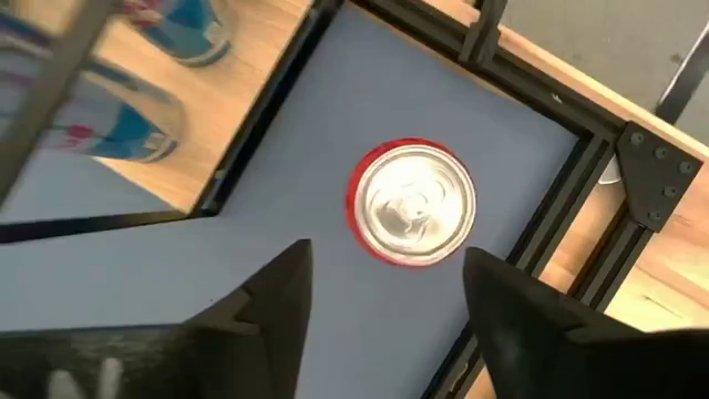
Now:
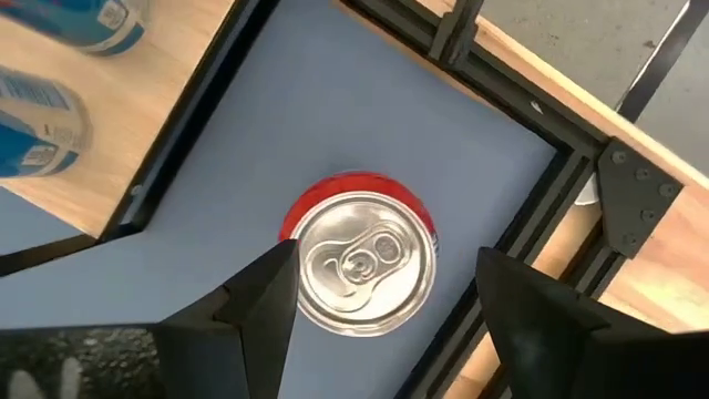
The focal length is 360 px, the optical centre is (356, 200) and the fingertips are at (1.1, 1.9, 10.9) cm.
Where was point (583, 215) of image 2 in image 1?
[609, 193]
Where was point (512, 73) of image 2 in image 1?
[532, 70]
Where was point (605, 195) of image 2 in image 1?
[627, 174]
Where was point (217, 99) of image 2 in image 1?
[281, 100]
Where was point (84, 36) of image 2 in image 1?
[190, 49]
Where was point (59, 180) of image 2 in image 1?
[161, 166]
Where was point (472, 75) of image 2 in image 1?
[497, 73]
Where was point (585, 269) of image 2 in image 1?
[614, 244]
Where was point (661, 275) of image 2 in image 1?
[693, 252]
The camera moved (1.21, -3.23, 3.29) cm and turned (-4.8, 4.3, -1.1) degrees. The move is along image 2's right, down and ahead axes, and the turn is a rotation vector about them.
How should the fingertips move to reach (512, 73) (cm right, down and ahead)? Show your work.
In image 1: (532, 70)
Lens distortion: small
With the camera's turn undone = (532, 70) rotated by (4.8, -4.3, 1.1) degrees = (508, 43)
Parallax in y = 43 - 73 = -30 px
Pixels from centre = 43 - 200 = -157 px
Depth = (focal length · move down - pixels from centre · move ahead) / parallax = (360 · (-3.23) - (-157) · 3.29) / (-30) = (-1162.8 - (-516.53)) / (-30) = -646.27 / (-30) = 21.5 cm
Right of the camera = (x - centre x) · depth / focal length = (512 - 356) · 21.5 / 360 = 9.3 cm
Down from the camera = (y - centre y) · depth / focal length = (73 - 200) · 21.5 / 360 = -7.6 cm
Offset = (right, down, depth) - fingertips = (9.3, -7.6, 21.5) - (1.1, 1.9, 10.9) = (8.2, -9.5, 10.6) cm
Between the fingers? no
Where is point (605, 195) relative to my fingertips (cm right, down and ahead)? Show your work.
In image 1: (627, 174)
Lens distortion: small
With the camera's turn undone = (627, 174) rotated by (4.8, -4.3, 1.1) degrees = (590, 150)
Parallax in y = 150 - 195 = -45 px
Pixels from centre = 150 - 200 = -50 px
Depth = (focal length · move down - pixels from centre · move ahead) / parallax = (360 · (-3.23) - (-50) · 3.29) / (-45) = (-1162.8 - (-164.5)) / (-45) = -998.3 / (-45) = 22.2 cm
Right of the camera ≈ 15.6 cm
Down from the camera ≈ -0.3 cm
Offset = (right, down, depth) - fingertips = (15.6, -0.3, 22.2) - (1.1, 1.9, 10.9) = (14.5, -2.2, 11.3) cm
Between the fingers? no
